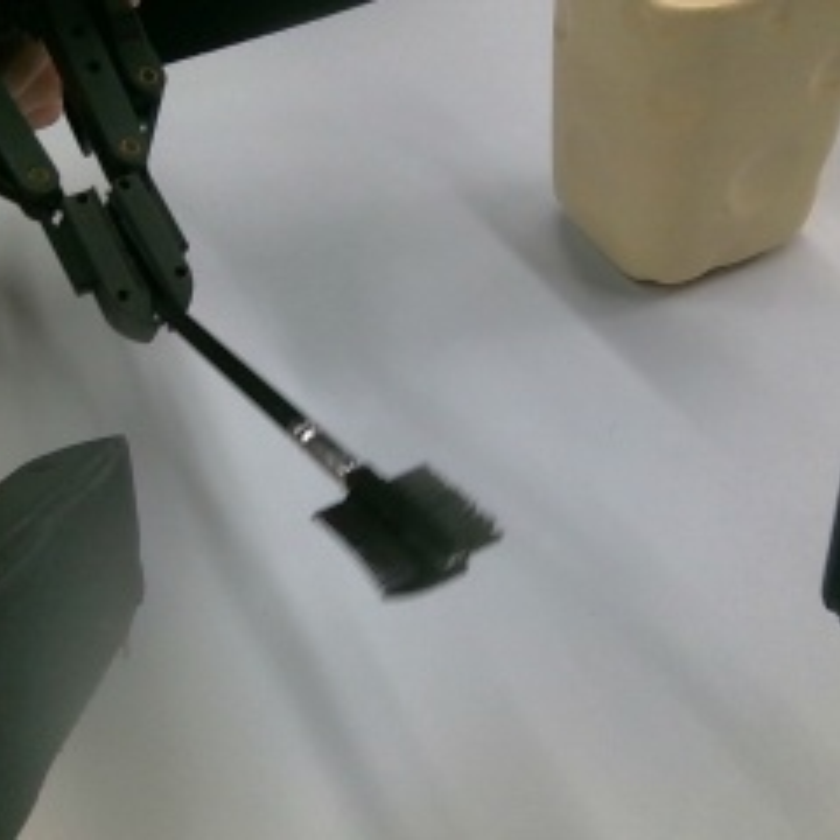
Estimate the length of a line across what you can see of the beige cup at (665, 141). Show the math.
Physical span ≈ 9.6 cm
Edges: (554, 141), (831, 141)
Span in pixels = 831 - 554 = 277 px
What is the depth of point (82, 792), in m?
0.203
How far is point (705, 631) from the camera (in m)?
0.208
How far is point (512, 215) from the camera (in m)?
0.340
